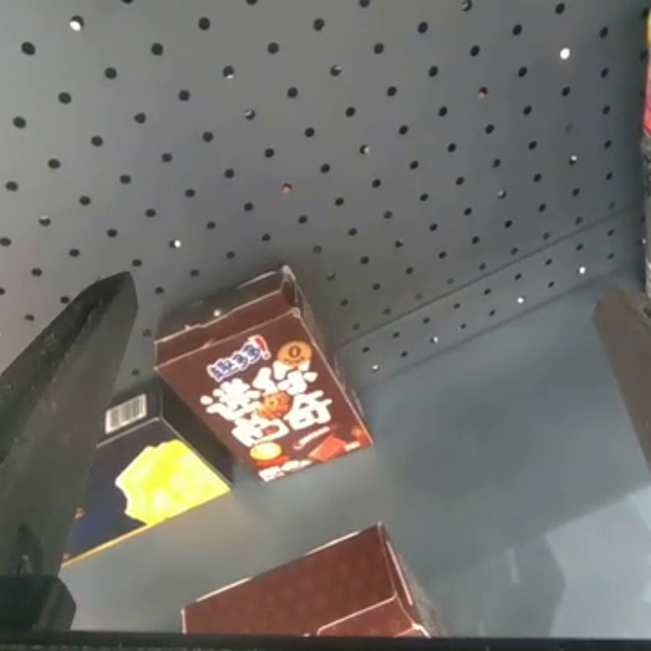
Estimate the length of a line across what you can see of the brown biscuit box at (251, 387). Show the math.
True size ~ 9.4 cm
Edge pixels: (197, 415), (325, 351)
Size in the image = sqrt((325 - 197)**2 + (415 - 351)**2) = 143 px
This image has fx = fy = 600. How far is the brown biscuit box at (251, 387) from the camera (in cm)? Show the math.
Distance = focal length * true size / size in the image = 600 * 9.4 / 143 = 39.4 cm
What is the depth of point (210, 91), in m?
0.299
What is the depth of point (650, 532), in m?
0.338
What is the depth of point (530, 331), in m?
0.458
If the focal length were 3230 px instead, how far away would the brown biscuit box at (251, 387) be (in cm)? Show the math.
Distance = focal length * true size / size in the image = 3230 * 9.4 / 143 = 212.3 cm
